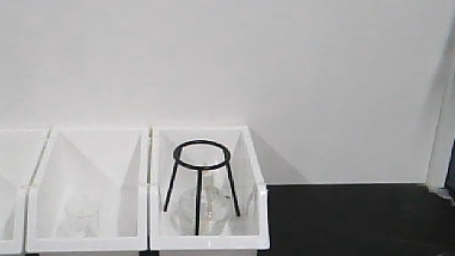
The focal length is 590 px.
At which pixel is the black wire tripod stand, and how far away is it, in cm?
(200, 156), 94.5 cm
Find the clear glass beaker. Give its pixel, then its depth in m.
(81, 211), 0.903 m
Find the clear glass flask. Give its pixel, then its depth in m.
(216, 209), 0.863 m
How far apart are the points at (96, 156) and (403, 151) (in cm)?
50.7
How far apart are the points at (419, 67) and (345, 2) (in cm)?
16.7
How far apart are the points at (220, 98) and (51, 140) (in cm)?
27.1
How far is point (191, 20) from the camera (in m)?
0.872
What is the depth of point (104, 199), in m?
0.956
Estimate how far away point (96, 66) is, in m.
0.895
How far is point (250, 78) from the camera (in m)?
0.911
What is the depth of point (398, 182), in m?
1.001
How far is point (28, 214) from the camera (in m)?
0.764
